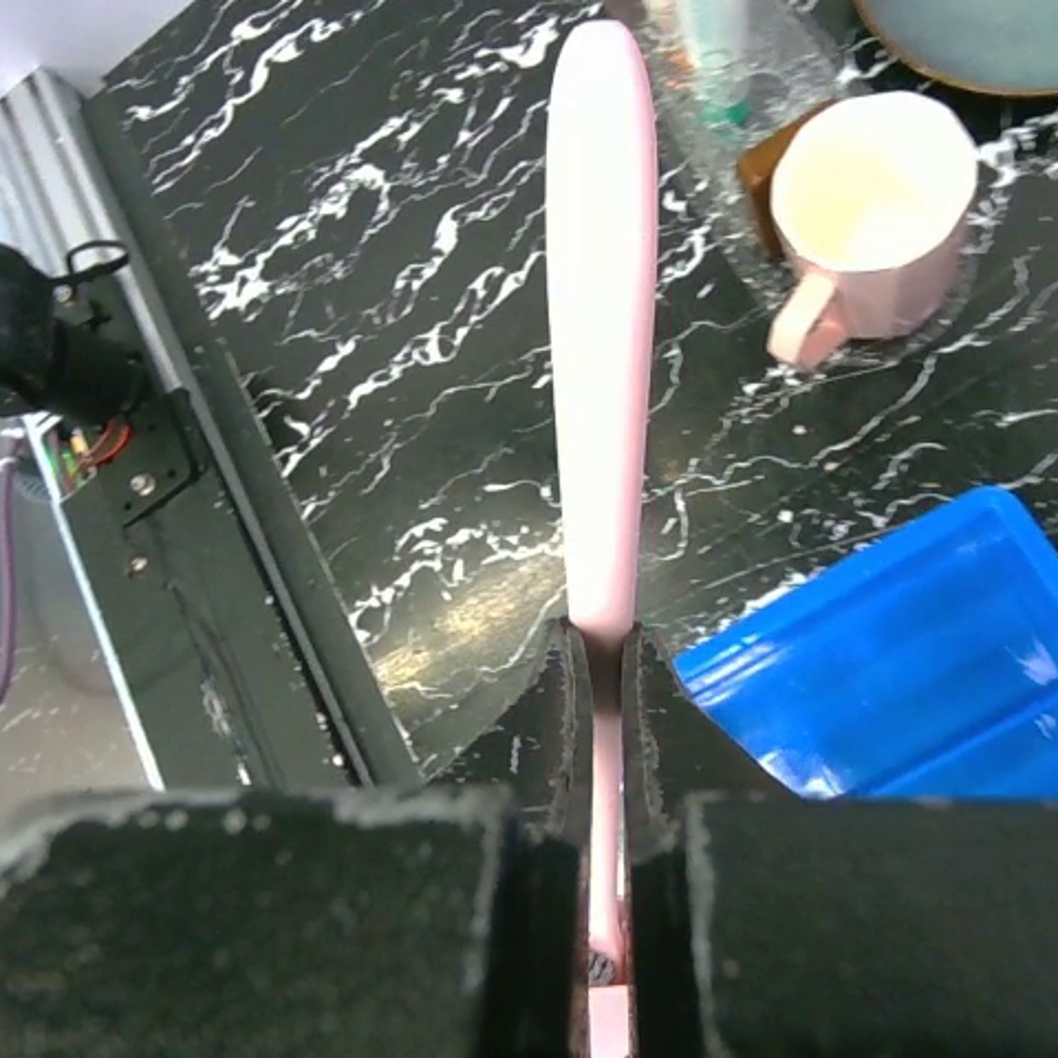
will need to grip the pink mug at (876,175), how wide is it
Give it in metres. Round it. 0.08
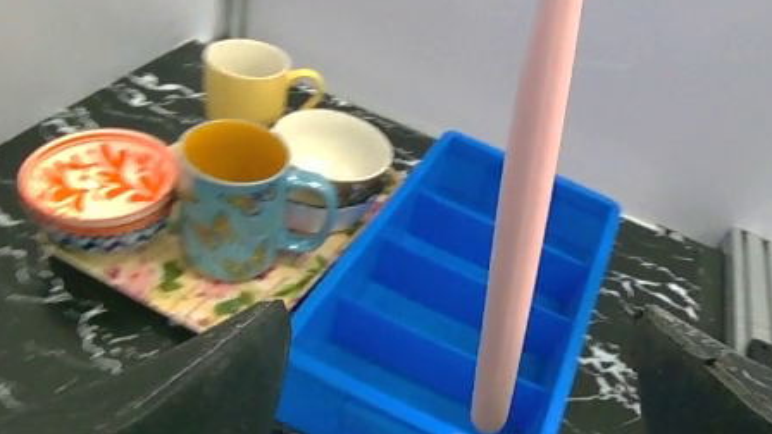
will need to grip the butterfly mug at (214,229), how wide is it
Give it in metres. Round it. 0.12
